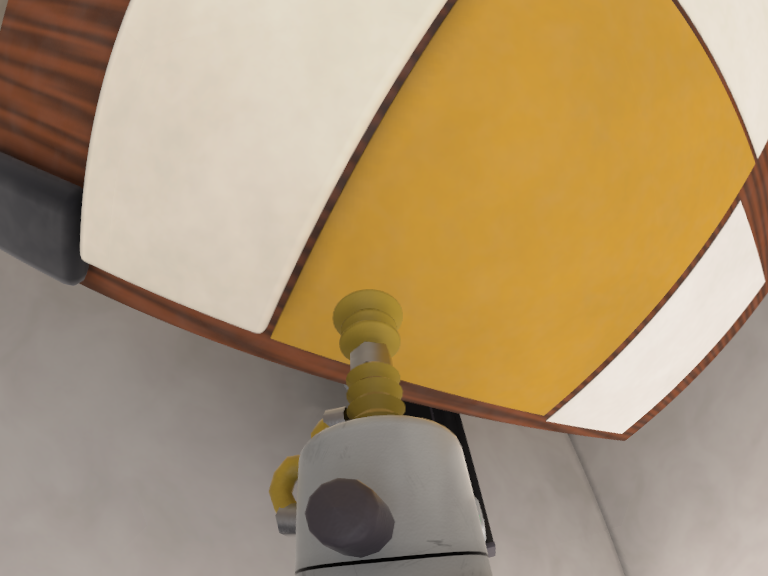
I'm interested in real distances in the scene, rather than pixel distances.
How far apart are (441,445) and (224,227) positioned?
0.972ft

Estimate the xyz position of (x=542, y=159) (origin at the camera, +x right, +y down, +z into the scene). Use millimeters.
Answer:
(173, -141, 340)

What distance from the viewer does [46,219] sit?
10.38 inches

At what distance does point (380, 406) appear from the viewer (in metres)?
0.087

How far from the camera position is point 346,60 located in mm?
230

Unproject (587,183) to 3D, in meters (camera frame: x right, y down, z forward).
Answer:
(0.243, -0.125, 0.359)

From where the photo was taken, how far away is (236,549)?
768mm

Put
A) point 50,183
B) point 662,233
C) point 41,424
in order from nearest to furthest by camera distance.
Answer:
point 50,183
point 662,233
point 41,424

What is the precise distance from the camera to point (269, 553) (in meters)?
0.809

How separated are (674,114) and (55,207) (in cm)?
75.1

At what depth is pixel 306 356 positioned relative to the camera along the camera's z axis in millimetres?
480

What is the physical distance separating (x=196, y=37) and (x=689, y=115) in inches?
22.33

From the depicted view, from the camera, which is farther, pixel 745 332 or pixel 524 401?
pixel 745 332

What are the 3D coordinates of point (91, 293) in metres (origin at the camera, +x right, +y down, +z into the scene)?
(-1.224, 0.023, 1.114)

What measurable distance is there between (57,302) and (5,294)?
26.2cm

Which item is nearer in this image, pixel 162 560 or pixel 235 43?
pixel 235 43

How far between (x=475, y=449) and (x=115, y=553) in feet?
5.260

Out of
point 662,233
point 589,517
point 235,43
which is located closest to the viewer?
point 235,43

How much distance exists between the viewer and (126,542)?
1.952 ft

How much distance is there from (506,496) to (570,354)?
131.7 cm

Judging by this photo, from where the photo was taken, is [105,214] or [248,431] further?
[248,431]

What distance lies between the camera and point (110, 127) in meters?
0.226

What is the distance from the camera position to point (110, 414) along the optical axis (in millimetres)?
849
